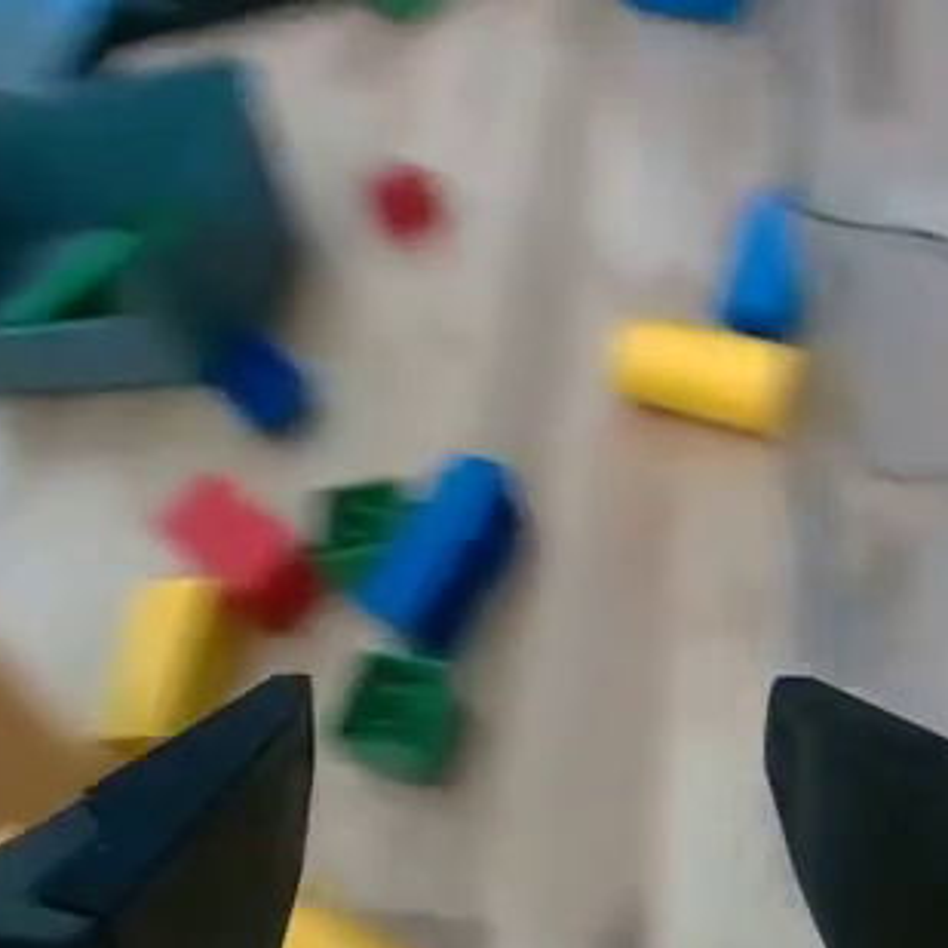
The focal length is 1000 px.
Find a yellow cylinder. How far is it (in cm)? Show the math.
Pixel: (704, 372)
Endpoints: (616, 351), (797, 396)
Span in the image = √((797 - 616)² + (396 - 351)²) = 187 px
Real span ≈ 6.4 cm
Depth = focal length · real span / span in the image = 1000 · 6.4 / 187 = 34.2 cm
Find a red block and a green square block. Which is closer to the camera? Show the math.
Red block: at (240, 547), depth ≈ 35.4 cm
Green square block: at (403, 716), depth ≈ 30.9 cm
Compare the depths: 30.9 < 35.4
Answer: green square block
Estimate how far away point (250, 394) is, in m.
0.414
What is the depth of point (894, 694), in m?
0.285
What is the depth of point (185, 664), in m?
0.333
